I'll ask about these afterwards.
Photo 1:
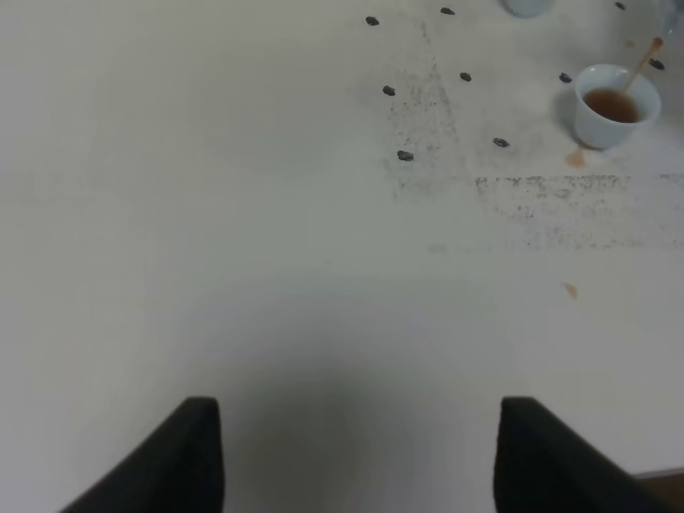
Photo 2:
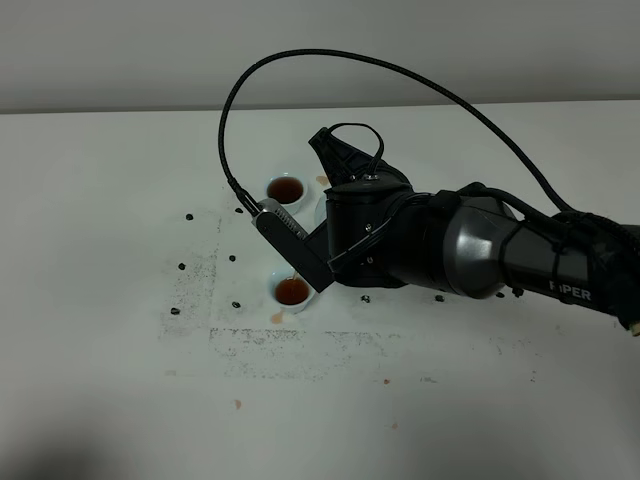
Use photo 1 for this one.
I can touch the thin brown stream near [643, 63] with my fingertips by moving 20 centimetres right, 2 centimetres up and 36 centimetres forward.
